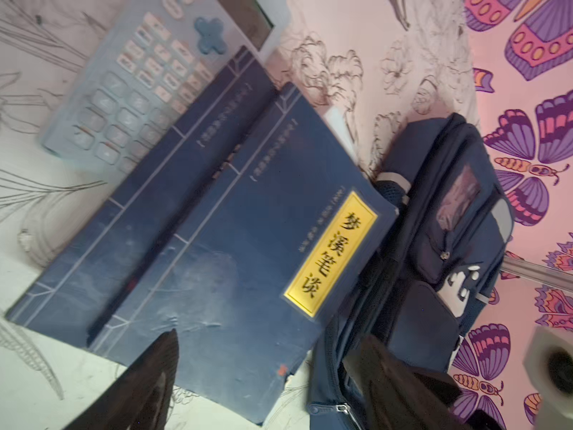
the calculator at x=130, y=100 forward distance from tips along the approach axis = 3.2 in.
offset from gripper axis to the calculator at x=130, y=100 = Left by 3.0 in, up by 3.1 in.
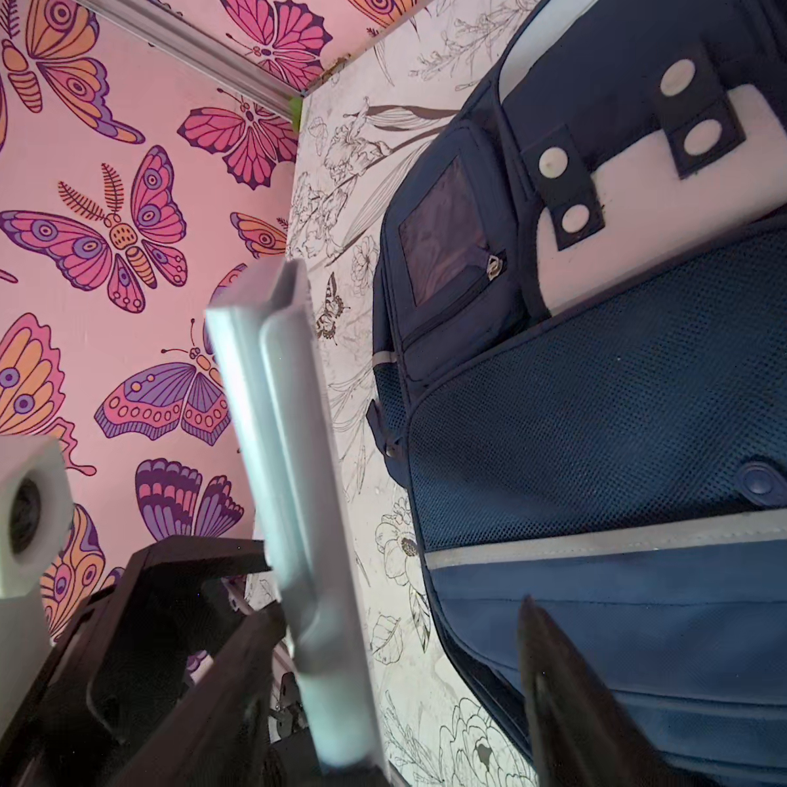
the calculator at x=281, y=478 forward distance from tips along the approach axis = 0.3 in.
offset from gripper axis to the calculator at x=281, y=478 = Left by 0.9 in, up by 1.3 in.
